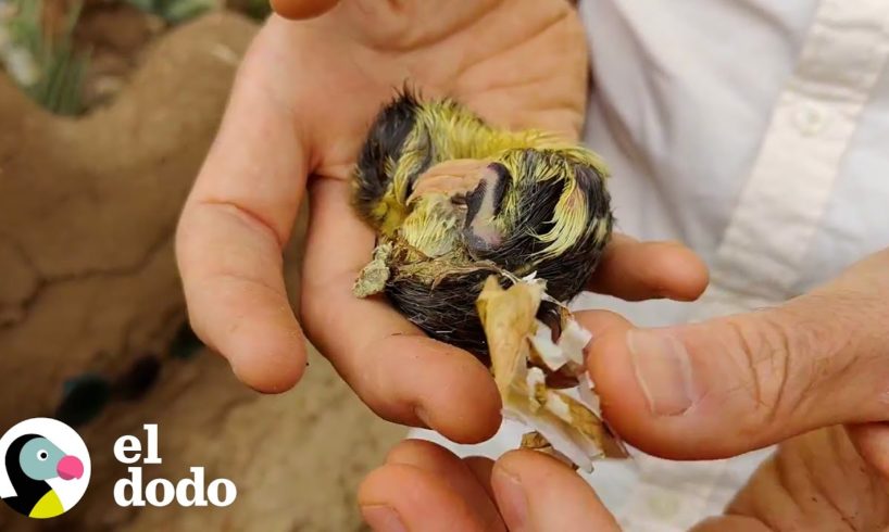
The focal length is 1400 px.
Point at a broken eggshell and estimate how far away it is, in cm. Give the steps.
Location: (533, 371)
Edges: (493, 276), (591, 469)
Apparent size = sqrt((591 - 493)^2 + (469 - 276)^2) = 216 px
Real size ≈ 3.5 cm
Distance from the camera = focal length * real size / apparent size = 1400 * 3.5 / 216 = 22.7 cm
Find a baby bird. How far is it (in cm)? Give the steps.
Location: (474, 214)
Edges: (352, 199), (611, 227)
Apparent size = sqrt((611 - 352)^2 + (227 - 199)^2) = 261 px
Real size ≈ 5.1 cm
Distance from the camera = focal length * real size / apparent size = 1400 * 5.1 / 261 = 27.4 cm
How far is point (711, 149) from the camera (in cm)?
32.9
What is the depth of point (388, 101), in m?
0.32
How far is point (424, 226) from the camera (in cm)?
28.0
